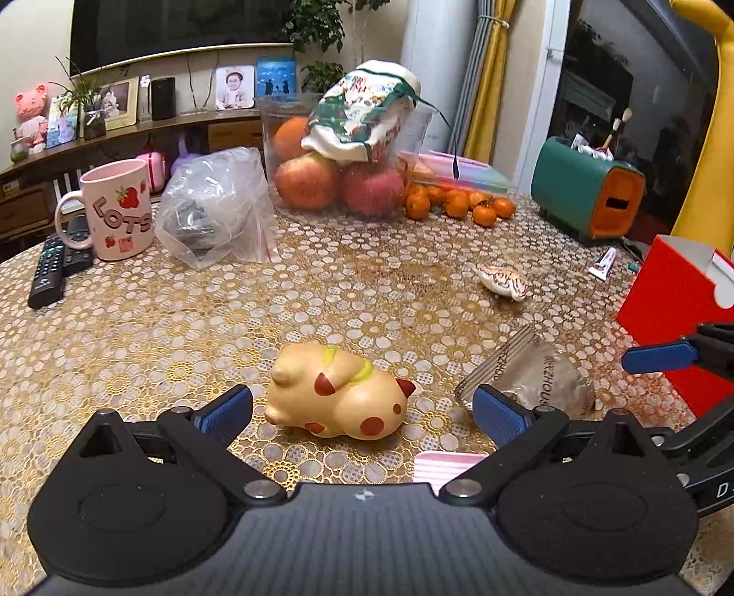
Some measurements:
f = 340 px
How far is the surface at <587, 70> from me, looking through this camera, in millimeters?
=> Maybe 1257 mm.
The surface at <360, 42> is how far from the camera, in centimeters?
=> 134.8 cm, roughly.
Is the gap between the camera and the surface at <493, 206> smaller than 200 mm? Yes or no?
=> no
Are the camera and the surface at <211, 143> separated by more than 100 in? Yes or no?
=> no
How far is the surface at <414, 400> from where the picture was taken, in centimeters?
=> Close to 21.5 cm.
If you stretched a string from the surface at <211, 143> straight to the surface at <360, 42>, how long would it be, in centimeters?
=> I get 88.8 cm.
